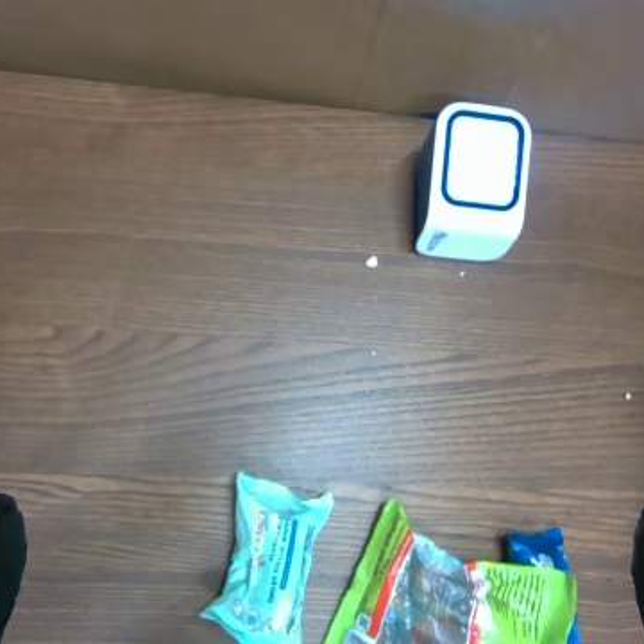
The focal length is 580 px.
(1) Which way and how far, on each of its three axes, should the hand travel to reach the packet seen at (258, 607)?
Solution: Measured from the fingertips in the gripper frame, the packet seen at (258, 607) lies 4.6 centimetres left, 29.7 centimetres down and 21.5 centimetres forward.
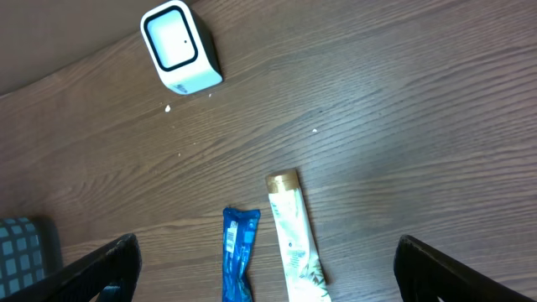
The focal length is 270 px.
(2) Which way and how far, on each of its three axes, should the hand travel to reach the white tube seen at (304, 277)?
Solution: Measured from the fingertips in the gripper frame, the white tube seen at (304, 277) lies 5.5 centimetres right, 25.7 centimetres down and 20.7 centimetres forward.
